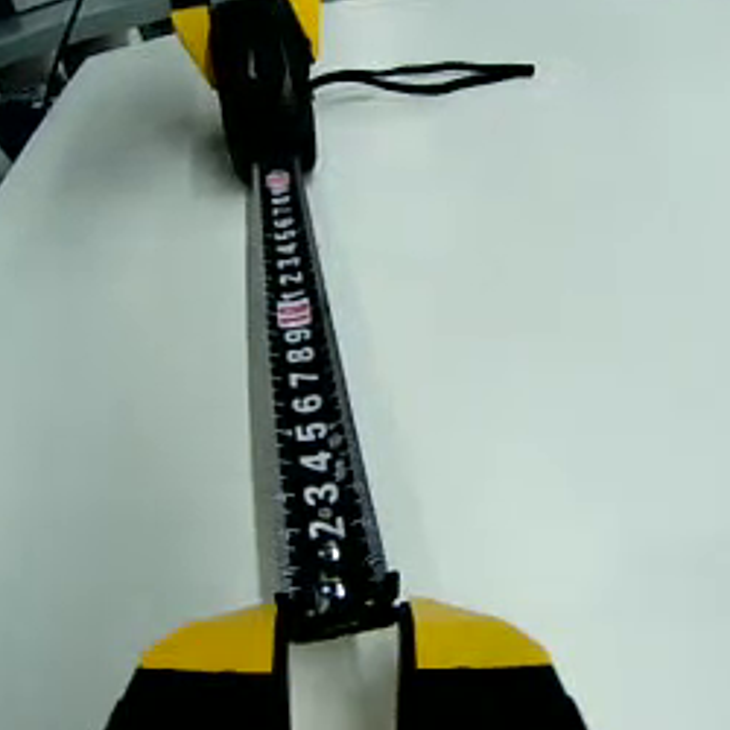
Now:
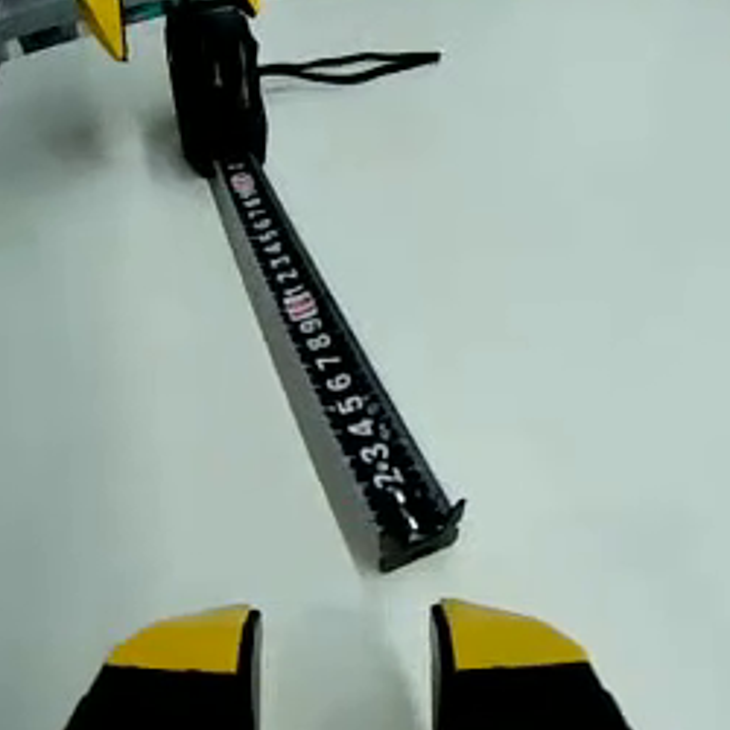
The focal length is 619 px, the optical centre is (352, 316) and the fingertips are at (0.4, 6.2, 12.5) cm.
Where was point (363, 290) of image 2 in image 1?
[413, 307]
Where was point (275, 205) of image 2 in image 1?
[302, 207]
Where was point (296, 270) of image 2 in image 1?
[302, 273]
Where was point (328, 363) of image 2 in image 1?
[303, 380]
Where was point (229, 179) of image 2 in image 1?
[264, 179]
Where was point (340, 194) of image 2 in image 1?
[415, 206]
